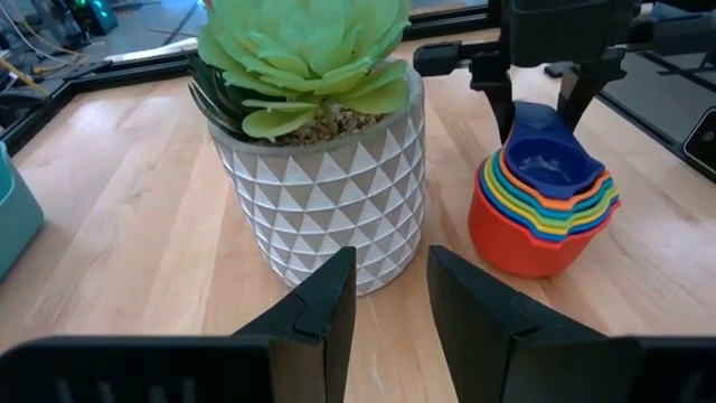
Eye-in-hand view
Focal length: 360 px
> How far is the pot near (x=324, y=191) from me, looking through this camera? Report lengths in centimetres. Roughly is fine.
18
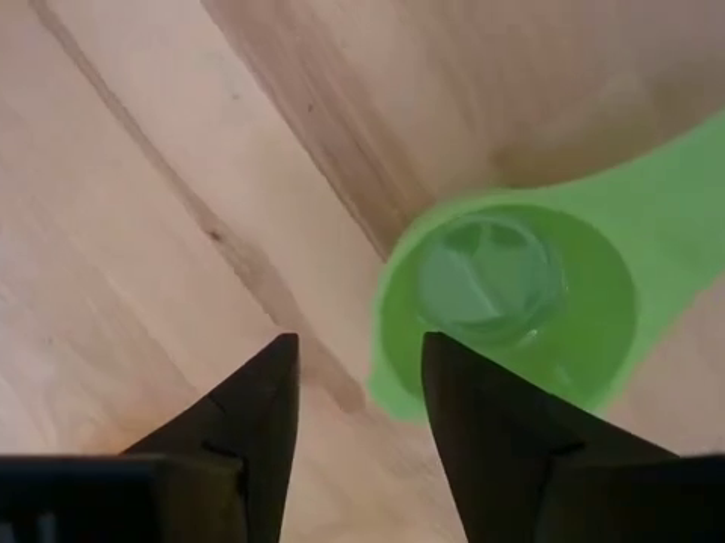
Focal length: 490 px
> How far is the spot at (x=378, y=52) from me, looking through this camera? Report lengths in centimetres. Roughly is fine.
15
